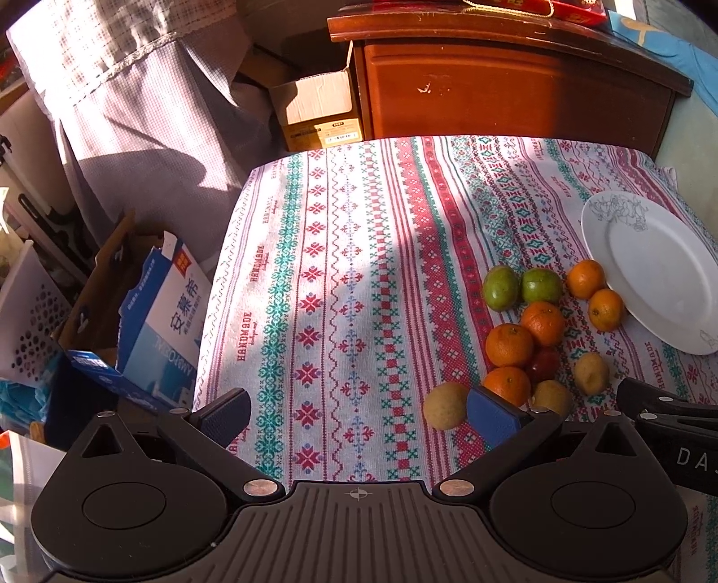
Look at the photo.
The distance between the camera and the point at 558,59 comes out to 25.2 cm.
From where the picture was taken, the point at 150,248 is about 45.8 cm away.
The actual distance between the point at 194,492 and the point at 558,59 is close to 46.1 cm.
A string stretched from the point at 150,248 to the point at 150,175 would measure 11.9 cm.
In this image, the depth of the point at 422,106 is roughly 33.6 cm.
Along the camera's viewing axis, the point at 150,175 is 40.7 cm out.
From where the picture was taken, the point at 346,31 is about 25.3 cm away.
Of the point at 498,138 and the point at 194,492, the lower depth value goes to the point at 194,492.
